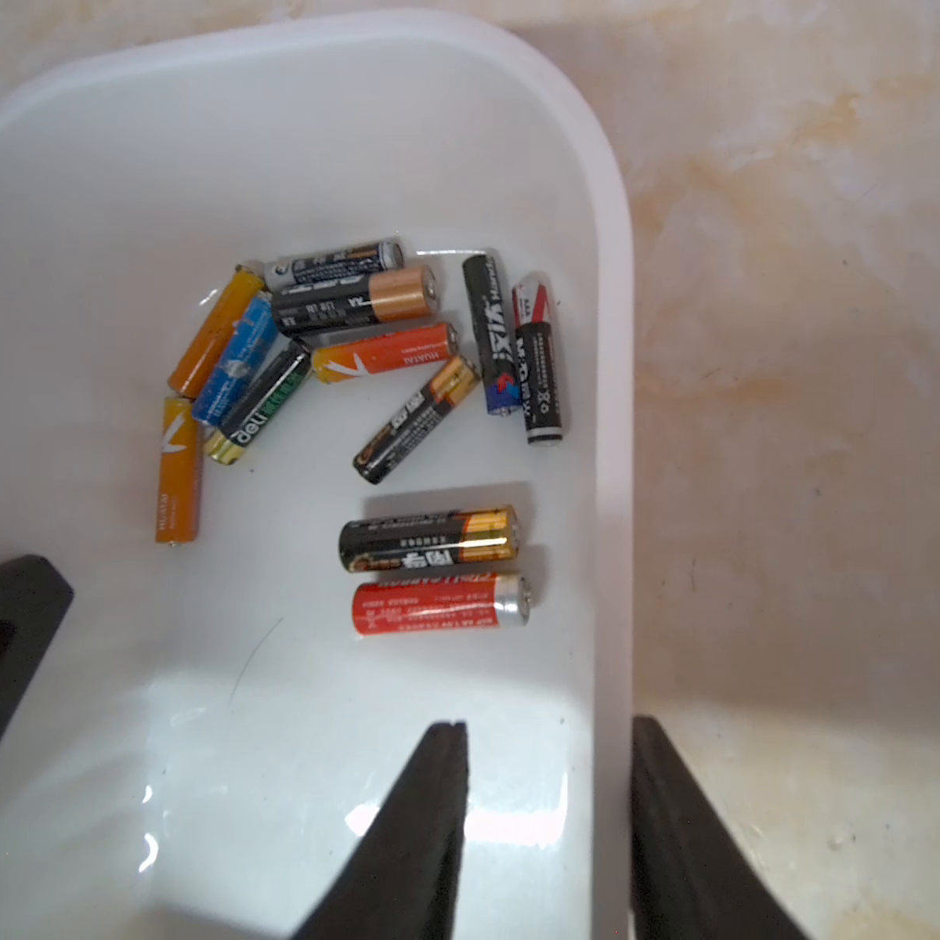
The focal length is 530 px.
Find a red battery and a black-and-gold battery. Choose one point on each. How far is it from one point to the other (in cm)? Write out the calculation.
Red battery: pixel (475, 598), depth ≈ 14.1 cm
Black-and-gold battery: pixel (433, 540), depth ≈ 14.6 cm
Difference in the image plane ≈ 1.9 cm
Depth difference = 14.6 − 14.1 = 0.5 cm
Total distance = √(difference in the image plane² + depth difference²) = √(1.9² + 0.5²) = 2.0 cm
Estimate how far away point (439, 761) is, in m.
0.085
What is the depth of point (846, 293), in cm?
14.3
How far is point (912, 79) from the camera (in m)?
0.144
